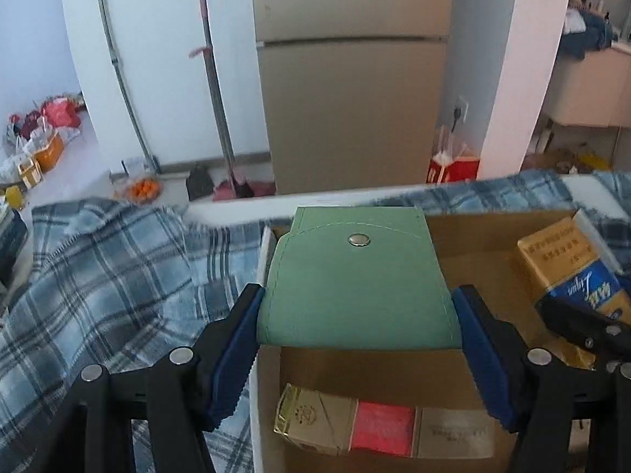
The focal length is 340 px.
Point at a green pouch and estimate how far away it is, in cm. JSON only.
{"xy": [355, 277], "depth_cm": 12.1}
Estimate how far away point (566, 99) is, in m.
1.12
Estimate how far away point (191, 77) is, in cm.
122.2
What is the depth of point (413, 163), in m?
1.10
